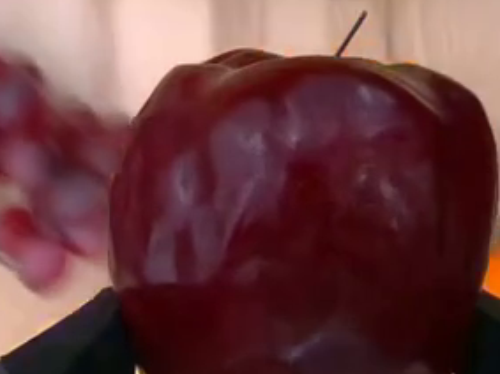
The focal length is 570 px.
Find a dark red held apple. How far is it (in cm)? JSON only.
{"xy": [301, 272], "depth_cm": 7.7}
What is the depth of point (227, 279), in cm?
7.8
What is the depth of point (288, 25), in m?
0.232
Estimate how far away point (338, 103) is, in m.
0.074
